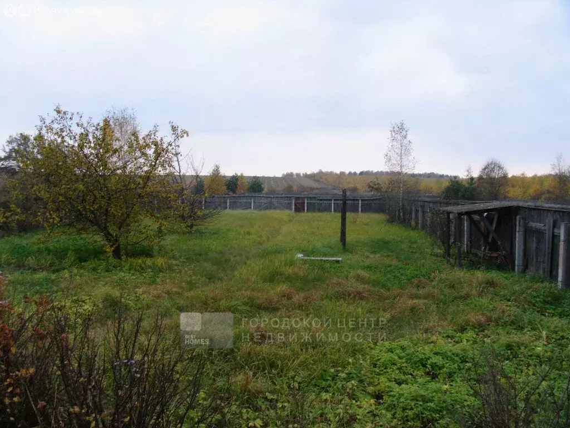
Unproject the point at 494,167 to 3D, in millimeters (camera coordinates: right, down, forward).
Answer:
(17522, -3922, 31677)

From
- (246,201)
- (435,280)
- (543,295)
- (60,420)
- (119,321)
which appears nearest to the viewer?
(60,420)

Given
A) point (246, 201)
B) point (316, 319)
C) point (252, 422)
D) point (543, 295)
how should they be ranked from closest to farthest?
point (252, 422) → point (316, 319) → point (543, 295) → point (246, 201)

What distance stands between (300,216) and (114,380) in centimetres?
2282

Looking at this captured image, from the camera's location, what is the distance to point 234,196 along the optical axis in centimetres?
3404

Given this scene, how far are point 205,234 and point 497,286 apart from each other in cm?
1076

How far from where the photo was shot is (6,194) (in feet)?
53.0

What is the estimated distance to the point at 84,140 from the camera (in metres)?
8.93

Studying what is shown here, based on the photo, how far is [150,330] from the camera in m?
4.52

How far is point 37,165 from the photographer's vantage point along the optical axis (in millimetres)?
8810

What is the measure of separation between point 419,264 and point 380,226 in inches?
355

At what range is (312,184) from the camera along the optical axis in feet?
254

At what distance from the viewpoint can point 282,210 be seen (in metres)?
31.2

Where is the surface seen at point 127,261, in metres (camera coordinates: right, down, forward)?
(-3.78, 1.15, 9.13)

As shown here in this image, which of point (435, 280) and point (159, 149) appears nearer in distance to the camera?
point (435, 280)

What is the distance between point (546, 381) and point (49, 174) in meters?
9.92

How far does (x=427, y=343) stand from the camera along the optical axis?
4517mm

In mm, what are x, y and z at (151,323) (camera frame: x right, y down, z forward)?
(-1721, 1418, 4906)

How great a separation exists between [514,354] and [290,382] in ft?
8.18

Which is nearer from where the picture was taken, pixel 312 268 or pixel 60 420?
pixel 60 420

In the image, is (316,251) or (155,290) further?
(316,251)

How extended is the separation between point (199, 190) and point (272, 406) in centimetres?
2112

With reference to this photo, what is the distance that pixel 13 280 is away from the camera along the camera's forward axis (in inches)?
270
